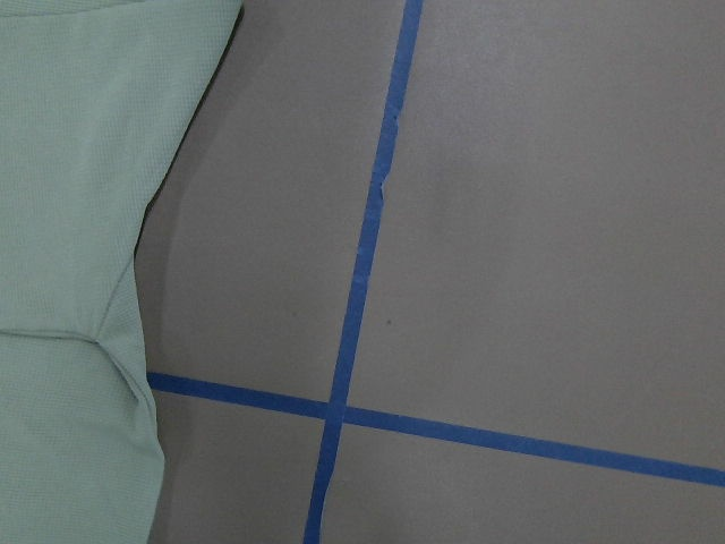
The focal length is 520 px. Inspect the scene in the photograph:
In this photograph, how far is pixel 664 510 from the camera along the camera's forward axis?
0.311 m

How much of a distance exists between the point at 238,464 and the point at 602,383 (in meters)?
0.218

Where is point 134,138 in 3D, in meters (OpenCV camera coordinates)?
(-0.131, -0.075, 0.299)

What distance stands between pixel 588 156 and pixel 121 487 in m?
0.331

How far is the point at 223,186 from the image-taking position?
0.302 meters

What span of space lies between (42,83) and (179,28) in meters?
0.084

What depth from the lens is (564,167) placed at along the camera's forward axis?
1.009 feet

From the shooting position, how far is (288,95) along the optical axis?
0.303 meters

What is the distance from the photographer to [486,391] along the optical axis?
1.007 feet

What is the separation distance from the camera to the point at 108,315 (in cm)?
29.8

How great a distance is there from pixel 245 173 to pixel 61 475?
0.662 feet

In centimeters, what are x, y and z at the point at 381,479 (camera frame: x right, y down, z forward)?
(1.0, 12.2, 30.5)

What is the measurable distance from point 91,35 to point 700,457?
43.4 centimetres

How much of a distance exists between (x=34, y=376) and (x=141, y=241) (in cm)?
9.7

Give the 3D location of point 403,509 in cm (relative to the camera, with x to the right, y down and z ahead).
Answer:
(2.3, 14.0, 30.6)

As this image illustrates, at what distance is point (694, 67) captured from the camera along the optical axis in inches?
12.19

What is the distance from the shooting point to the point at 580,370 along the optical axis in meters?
0.309

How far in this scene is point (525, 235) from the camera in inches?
12.10
